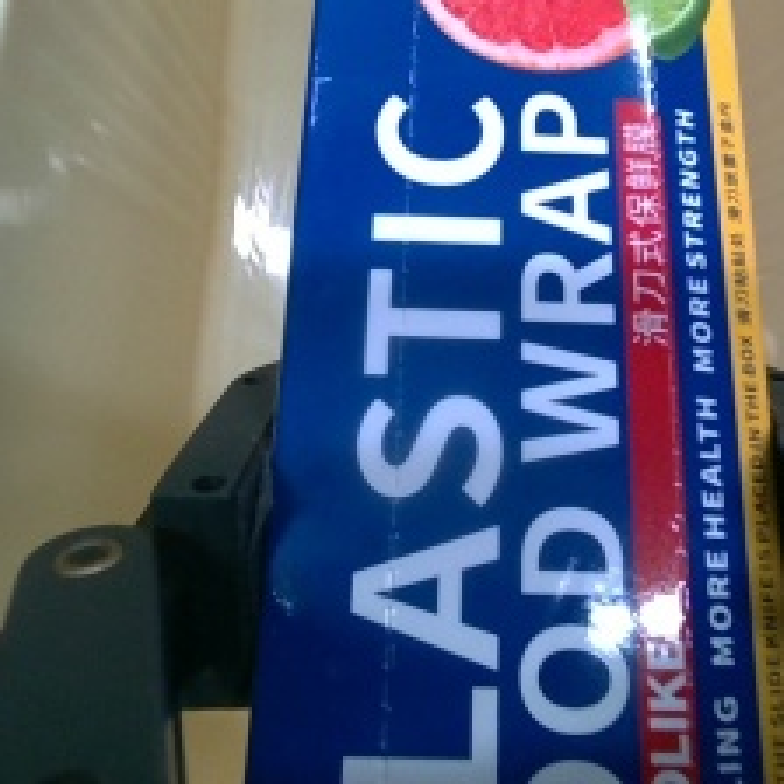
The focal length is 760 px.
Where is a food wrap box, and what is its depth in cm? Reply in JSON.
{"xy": [523, 596], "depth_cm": 7.8}
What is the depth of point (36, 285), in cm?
12.4
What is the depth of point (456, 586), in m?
0.08
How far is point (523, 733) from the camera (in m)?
0.07
